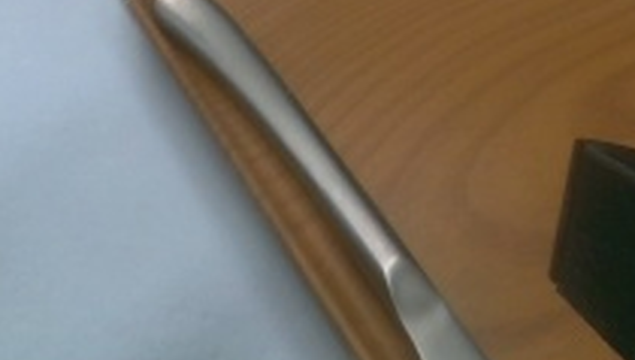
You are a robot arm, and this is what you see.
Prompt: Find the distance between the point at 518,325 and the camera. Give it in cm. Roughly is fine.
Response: 16 cm

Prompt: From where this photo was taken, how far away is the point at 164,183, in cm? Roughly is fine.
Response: 17 cm

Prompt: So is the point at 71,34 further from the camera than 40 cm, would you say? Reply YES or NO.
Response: NO

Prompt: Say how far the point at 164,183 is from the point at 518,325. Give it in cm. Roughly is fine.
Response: 9 cm

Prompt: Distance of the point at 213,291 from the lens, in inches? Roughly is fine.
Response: 6 in

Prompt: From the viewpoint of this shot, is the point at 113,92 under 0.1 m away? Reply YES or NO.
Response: NO

